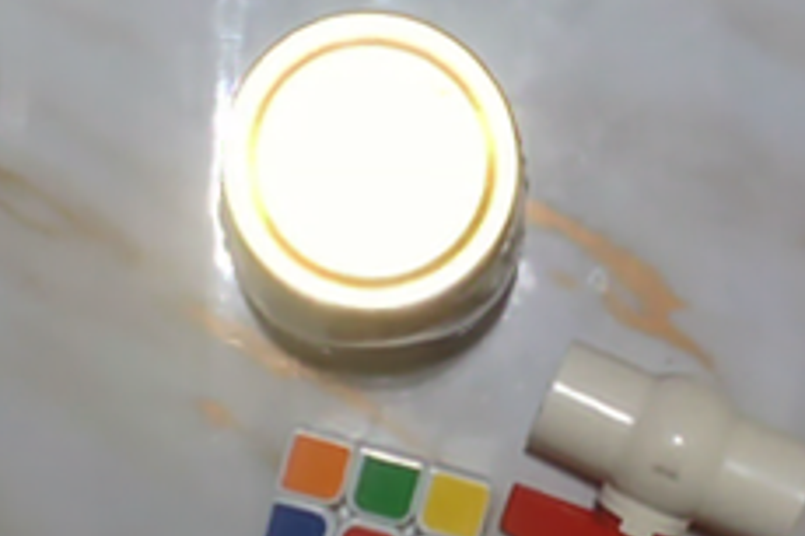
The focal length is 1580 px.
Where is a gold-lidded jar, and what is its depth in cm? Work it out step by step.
Location: (372, 148)
Edge pixels: (372, 15), (372, 352)
Size in the image = 352 - 15 = 337 px
Real size: about 8.5 cm
Depth = focal length * real size / size in the image = 1580 * 8.5 / 337 = 39.9 cm
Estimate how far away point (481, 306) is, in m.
0.430
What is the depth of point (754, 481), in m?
0.426
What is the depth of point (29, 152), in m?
0.455
